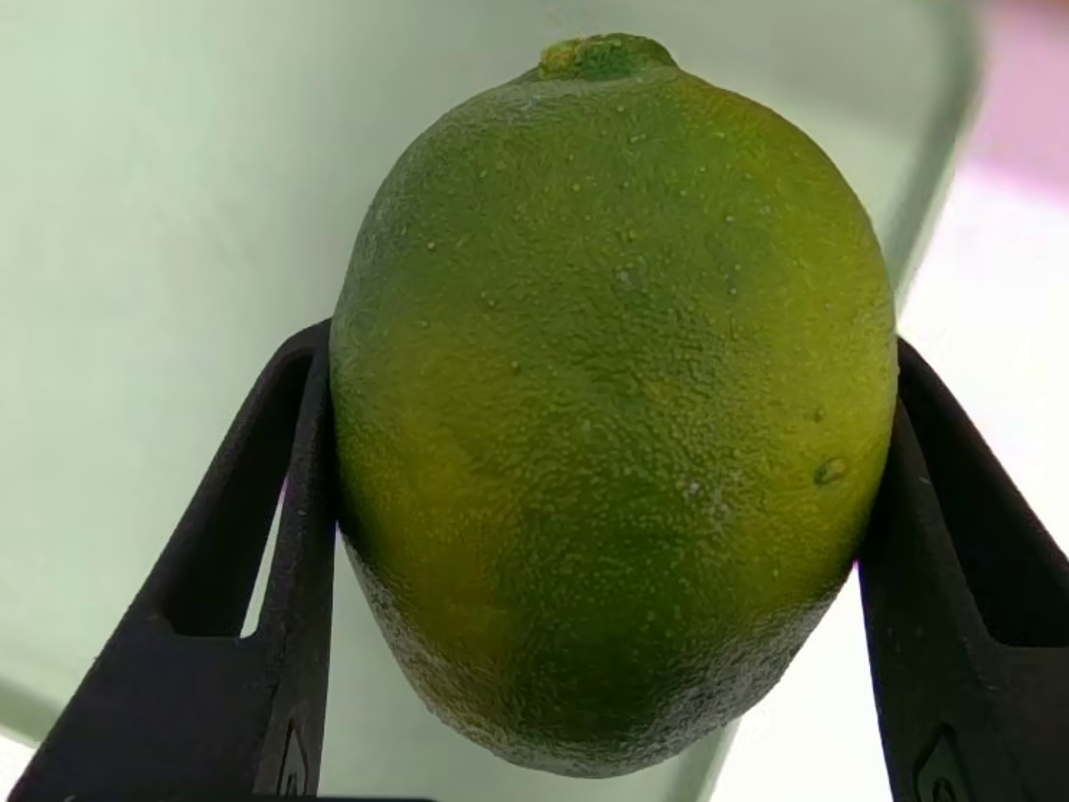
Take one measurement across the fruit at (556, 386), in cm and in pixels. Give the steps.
Physical size ≈ 6.2 cm
Edge pixels: (351, 265), (850, 560)
Size in the image = √((850 − 351)² + (560 − 265)²) = 580 px
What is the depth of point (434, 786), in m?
0.246
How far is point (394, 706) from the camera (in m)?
0.247
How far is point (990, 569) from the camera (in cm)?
9.5
